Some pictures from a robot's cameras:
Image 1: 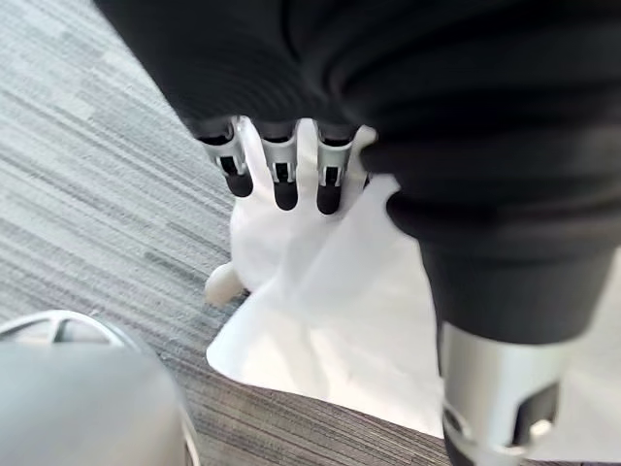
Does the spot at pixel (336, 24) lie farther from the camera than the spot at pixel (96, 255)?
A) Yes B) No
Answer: B)
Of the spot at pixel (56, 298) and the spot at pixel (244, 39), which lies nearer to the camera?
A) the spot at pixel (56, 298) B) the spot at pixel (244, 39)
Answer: B)
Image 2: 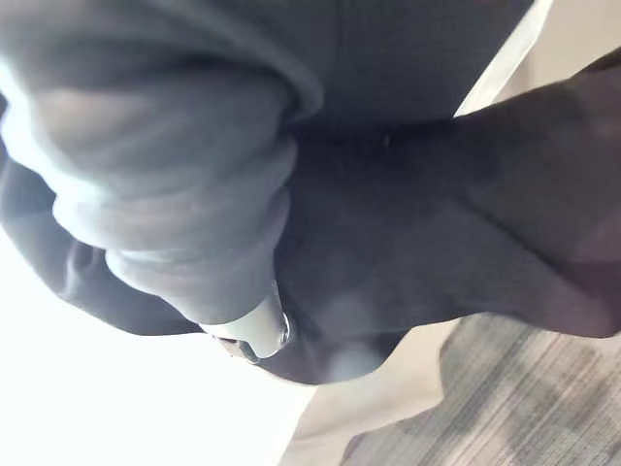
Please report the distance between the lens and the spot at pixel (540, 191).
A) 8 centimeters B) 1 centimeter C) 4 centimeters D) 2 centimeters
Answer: A)
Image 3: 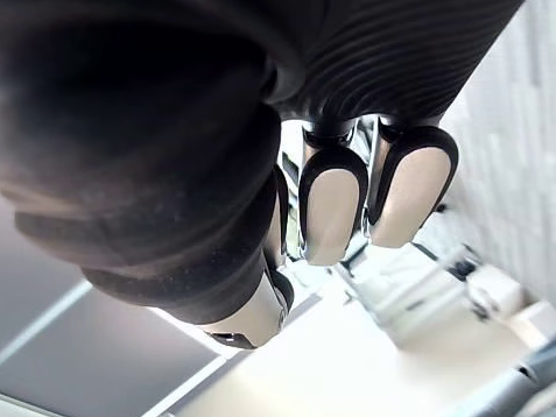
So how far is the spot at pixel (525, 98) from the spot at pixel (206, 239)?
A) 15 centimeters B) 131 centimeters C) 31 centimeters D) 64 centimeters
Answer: B)
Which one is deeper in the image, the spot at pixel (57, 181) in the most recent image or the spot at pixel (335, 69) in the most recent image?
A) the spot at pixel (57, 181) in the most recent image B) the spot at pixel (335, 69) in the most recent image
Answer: B)
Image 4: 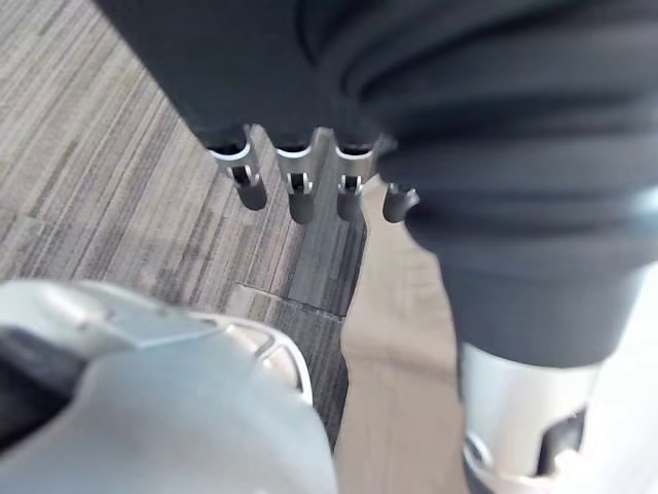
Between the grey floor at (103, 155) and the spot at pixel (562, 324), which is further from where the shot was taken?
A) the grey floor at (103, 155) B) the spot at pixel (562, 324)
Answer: A)
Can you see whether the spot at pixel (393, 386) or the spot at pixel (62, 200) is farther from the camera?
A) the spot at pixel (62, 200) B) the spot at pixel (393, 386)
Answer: A)
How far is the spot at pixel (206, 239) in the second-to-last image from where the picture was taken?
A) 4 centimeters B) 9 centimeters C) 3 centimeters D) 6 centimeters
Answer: D)
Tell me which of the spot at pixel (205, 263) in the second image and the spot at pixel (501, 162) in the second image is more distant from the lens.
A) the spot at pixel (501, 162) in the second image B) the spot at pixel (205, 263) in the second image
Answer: A)
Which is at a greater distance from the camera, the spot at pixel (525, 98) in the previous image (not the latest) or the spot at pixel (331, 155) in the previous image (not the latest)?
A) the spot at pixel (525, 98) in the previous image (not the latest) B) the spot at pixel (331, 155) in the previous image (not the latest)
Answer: A)
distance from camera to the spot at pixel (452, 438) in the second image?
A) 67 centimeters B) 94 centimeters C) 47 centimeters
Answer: C)
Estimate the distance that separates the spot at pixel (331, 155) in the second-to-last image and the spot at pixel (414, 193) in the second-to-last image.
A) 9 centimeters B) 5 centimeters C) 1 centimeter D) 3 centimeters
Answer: D)
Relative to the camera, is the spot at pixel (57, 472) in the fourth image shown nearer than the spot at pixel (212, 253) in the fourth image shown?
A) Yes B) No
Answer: A)
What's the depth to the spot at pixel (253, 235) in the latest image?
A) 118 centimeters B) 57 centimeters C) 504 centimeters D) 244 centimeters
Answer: B)
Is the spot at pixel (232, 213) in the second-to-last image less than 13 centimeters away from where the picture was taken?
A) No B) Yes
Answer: B)
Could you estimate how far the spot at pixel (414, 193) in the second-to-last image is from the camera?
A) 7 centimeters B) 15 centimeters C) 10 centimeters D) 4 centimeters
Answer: C)
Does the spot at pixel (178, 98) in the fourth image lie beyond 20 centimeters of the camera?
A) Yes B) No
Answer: B)
